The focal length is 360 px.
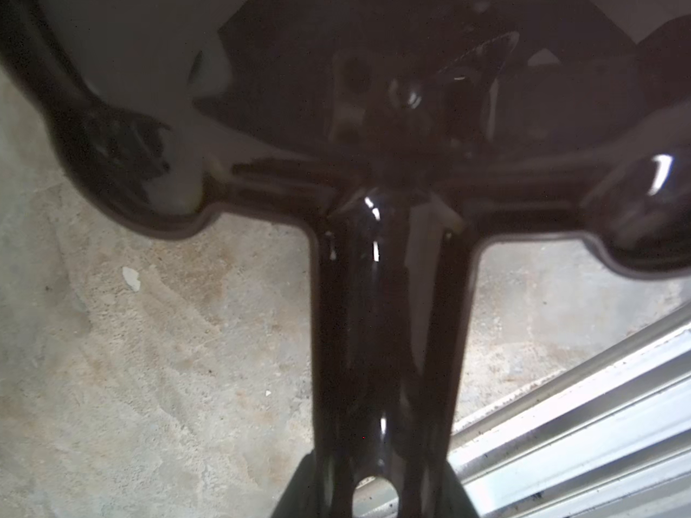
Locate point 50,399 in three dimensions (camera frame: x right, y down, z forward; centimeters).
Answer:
(-14.1, 6.3, 18.3)

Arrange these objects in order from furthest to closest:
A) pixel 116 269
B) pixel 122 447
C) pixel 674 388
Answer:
pixel 122 447
pixel 116 269
pixel 674 388

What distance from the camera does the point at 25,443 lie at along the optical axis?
205mm

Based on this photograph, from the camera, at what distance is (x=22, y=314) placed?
6.31 inches

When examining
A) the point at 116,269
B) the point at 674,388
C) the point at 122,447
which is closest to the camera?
the point at 674,388

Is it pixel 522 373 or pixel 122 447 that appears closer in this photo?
pixel 522 373

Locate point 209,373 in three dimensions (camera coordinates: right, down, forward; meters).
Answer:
(-0.056, 0.044, 0.154)

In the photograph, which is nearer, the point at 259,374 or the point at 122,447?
the point at 259,374

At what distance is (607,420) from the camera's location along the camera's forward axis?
0.401 ft

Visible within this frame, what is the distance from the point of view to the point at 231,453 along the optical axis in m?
0.174

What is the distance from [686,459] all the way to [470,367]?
8.4 centimetres

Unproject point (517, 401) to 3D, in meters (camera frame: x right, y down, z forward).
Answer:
(0.064, 0.049, 0.129)

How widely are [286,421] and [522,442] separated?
9.6cm

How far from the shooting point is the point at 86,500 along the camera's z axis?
22.1 centimetres

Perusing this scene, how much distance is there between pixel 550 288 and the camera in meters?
0.108

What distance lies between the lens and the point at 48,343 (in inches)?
6.49

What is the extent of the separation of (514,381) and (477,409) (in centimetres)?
1.8

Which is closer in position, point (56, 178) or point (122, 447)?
point (56, 178)

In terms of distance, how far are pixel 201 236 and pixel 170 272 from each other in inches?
0.83

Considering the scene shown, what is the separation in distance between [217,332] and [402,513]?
9.7 cm

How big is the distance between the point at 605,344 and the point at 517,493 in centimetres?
7.6

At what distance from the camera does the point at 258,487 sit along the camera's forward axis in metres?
0.182

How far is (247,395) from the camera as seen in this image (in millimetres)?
155
